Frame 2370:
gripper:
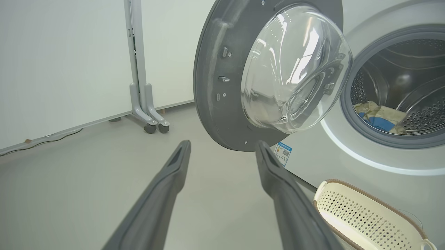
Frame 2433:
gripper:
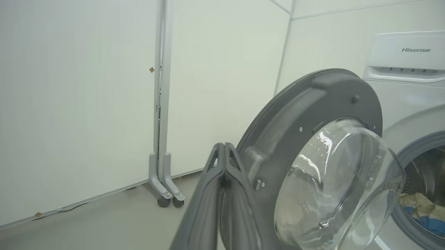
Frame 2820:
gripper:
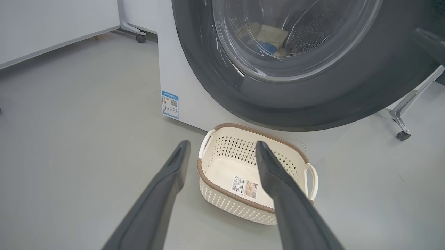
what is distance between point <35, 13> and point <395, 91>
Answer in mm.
I get 1265 mm.

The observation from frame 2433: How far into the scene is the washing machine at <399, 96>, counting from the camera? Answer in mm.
Somewhere near 403 mm.

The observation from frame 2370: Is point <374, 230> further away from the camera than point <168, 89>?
nope

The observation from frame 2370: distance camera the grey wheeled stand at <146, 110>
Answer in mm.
1050 mm or so.

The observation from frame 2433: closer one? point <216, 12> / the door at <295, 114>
The door at <295, 114>.

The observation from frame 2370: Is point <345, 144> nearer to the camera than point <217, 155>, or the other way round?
That's point <345, 144>.

